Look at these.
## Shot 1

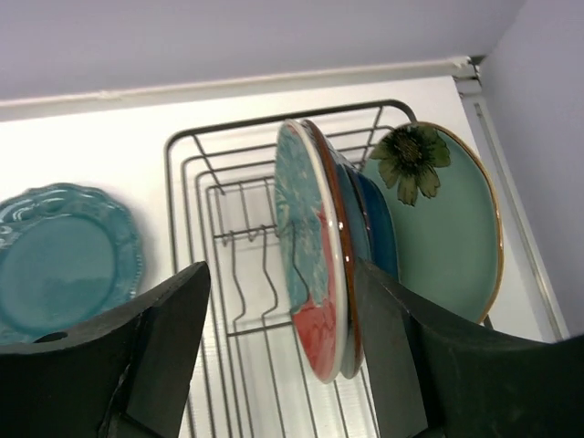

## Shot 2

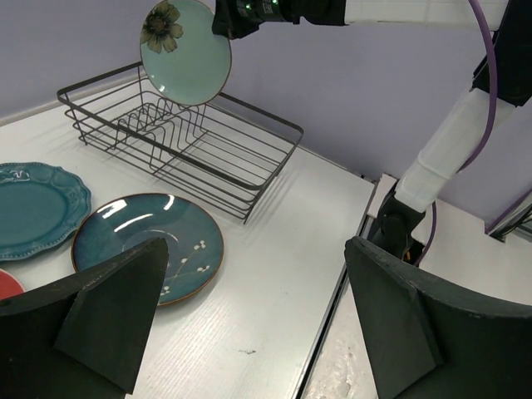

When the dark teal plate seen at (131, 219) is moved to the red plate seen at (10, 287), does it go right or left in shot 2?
Left.

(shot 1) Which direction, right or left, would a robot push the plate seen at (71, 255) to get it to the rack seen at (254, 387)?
Right.

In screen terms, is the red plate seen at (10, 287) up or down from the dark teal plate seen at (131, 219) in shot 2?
Down.

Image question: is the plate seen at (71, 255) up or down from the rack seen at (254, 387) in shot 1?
Up.

